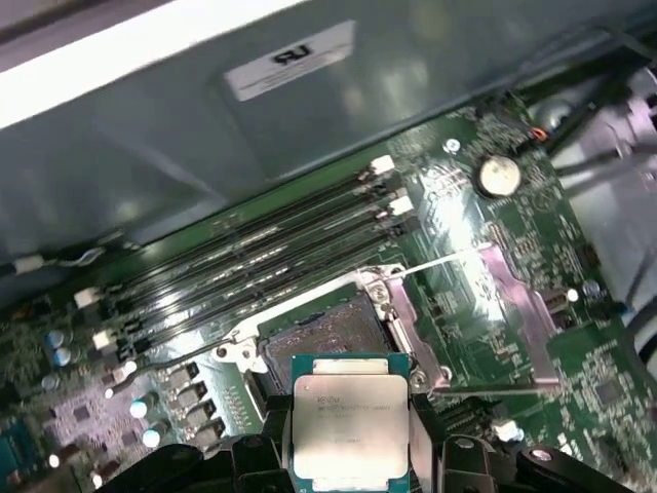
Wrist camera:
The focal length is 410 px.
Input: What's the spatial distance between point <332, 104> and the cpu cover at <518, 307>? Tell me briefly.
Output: approx 14.1 centimeters
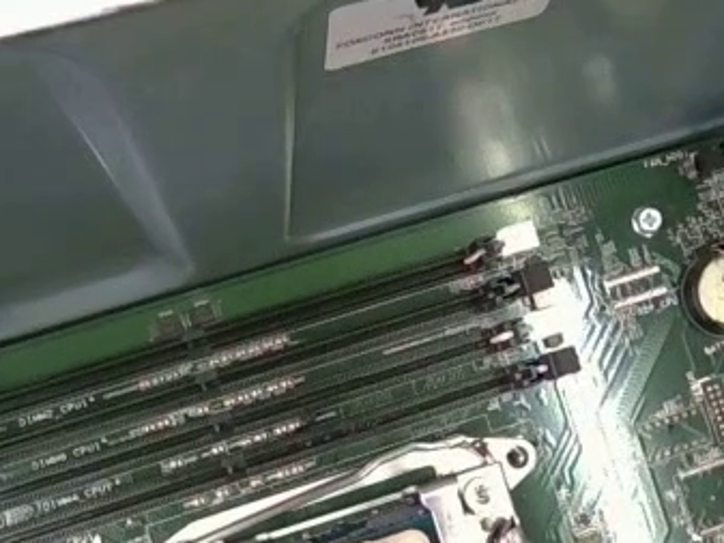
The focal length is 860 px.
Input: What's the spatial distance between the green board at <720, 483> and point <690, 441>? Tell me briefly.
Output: approx 1.3 centimeters
